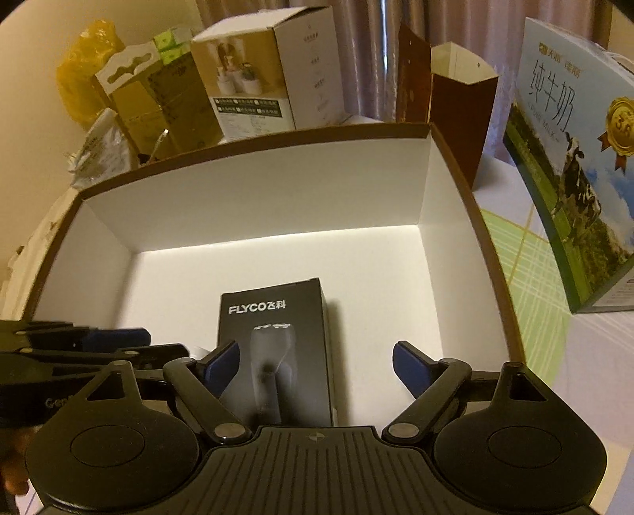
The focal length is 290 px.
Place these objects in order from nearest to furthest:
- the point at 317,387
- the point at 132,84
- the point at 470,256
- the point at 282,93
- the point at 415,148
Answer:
1. the point at 470,256
2. the point at 317,387
3. the point at 415,148
4. the point at 282,93
5. the point at 132,84

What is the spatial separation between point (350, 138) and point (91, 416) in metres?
0.217

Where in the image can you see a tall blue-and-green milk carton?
[571,166]

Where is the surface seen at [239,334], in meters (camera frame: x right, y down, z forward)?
(-0.055, 0.043, 0.202)

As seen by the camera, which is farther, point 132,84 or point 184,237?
point 132,84

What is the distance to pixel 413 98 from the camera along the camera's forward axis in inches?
9.11

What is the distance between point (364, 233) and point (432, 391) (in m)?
0.223

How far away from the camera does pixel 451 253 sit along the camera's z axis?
0.188 metres

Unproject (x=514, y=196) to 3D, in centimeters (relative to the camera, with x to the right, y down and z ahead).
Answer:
(23.5, -9.2, 28.7)

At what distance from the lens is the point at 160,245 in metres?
0.309

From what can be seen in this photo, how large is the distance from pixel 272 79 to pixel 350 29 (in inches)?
40.31

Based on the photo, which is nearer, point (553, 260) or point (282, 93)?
point (553, 260)

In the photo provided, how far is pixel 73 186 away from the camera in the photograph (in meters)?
0.730

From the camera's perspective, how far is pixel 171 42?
2.580ft

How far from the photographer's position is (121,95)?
2.321 ft

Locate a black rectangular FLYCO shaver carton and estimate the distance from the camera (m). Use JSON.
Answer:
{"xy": [277, 349], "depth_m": 0.192}

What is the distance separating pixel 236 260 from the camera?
0.960 feet

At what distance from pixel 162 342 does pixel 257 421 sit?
14.7 cm

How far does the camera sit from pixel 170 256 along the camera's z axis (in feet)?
1.023
